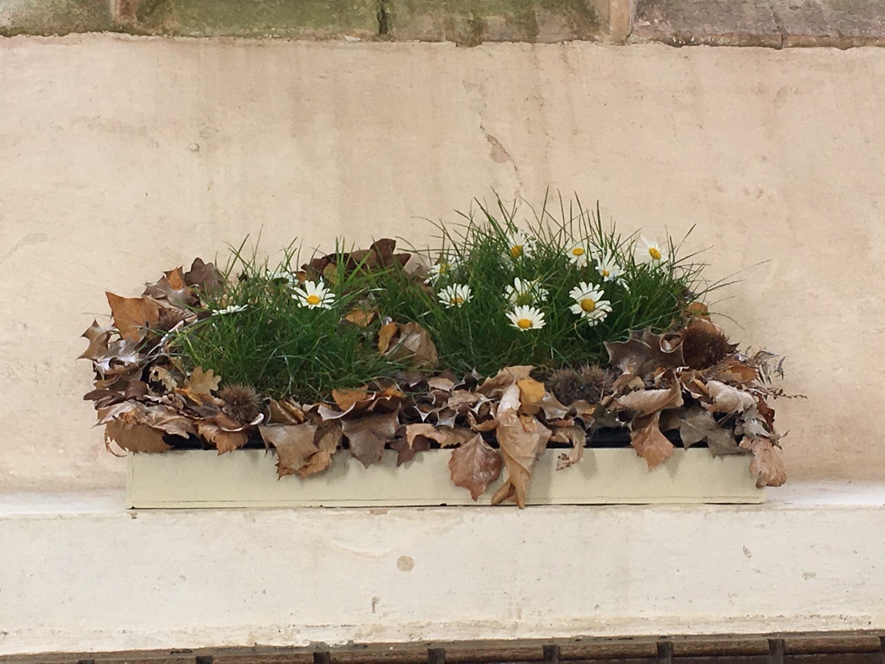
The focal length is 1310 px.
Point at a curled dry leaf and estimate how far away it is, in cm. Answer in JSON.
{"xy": [518, 446], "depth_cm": 129.3}
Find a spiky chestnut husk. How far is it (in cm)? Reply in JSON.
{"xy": [704, 346], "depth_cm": 141.4}
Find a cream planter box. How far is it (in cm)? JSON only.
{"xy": [427, 483], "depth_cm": 132.3}
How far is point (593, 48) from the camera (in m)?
1.739
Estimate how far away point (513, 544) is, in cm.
131.0
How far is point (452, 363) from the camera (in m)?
1.417
